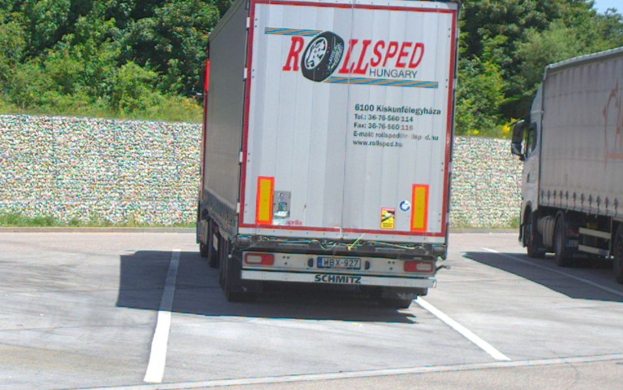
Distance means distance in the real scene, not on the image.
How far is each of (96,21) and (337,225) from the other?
31.4 metres

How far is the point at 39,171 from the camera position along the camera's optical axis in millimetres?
52109

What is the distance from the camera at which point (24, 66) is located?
55116 millimetres

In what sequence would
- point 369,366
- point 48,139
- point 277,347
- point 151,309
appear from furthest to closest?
point 48,139, point 151,309, point 277,347, point 369,366

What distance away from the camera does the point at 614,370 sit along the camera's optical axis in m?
21.4

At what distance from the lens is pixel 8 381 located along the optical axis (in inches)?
727

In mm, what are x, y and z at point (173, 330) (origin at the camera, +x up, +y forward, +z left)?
(-1459, 24191, 1497)

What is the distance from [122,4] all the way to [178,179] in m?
5.10

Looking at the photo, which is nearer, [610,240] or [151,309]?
[151,309]

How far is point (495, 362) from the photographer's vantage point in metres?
22.3

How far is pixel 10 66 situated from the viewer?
5474cm

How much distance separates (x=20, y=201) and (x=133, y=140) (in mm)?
4119

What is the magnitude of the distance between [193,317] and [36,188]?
26.3m

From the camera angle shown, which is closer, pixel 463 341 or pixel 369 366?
pixel 369 366

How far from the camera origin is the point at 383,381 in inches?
770

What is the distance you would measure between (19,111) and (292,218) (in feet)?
87.2

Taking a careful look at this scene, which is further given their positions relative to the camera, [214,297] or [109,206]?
[109,206]

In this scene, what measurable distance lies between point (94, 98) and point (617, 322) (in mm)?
29053

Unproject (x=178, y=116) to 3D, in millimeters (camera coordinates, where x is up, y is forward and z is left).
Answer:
(1995, 57052, 3402)

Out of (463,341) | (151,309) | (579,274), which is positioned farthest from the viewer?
(579,274)

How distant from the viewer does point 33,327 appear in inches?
936

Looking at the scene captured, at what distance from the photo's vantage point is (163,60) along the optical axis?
196 feet

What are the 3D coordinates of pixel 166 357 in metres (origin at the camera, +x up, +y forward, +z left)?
(-1.53, 21.11, 1.37)
